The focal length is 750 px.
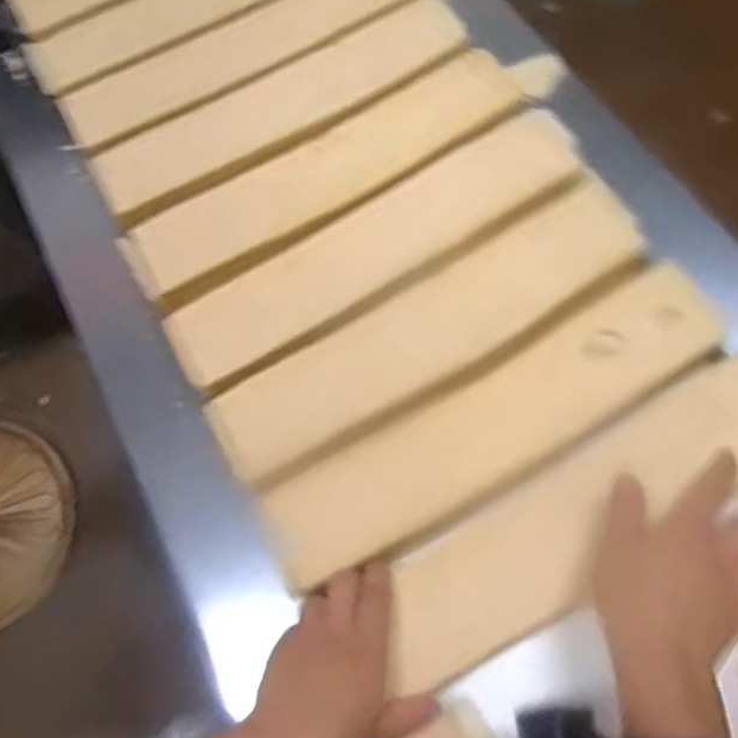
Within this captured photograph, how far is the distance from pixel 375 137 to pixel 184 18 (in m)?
0.250

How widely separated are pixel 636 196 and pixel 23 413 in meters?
1.360

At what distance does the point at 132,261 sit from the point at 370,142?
0.236 metres

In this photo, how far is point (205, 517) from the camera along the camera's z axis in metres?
0.651

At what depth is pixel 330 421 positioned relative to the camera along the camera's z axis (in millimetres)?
590

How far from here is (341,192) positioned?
0.653 metres

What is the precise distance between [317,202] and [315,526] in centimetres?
27.5

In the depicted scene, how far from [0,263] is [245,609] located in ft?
3.433

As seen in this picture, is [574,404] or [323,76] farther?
[323,76]

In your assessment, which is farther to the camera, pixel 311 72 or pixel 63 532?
pixel 63 532

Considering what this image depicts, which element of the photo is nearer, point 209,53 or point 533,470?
point 533,470

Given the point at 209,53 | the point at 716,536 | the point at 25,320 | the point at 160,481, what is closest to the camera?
the point at 716,536

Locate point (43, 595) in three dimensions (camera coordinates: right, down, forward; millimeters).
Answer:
(-678, 466, 1586)

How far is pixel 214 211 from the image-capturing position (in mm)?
641

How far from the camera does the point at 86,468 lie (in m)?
1.551

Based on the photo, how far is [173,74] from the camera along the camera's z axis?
0.720 metres

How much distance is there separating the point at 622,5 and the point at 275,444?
1881mm

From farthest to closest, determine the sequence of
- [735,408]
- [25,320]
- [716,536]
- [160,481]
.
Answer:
[25,320] > [160,481] > [735,408] > [716,536]

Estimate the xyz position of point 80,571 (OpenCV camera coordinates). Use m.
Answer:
(-0.609, 0.422, 1.604)

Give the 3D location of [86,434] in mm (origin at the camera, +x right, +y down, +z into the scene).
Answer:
(-591, 135, 1570)

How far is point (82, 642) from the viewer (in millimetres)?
1651

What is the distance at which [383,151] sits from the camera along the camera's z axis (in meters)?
0.662

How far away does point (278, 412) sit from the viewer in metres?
0.587
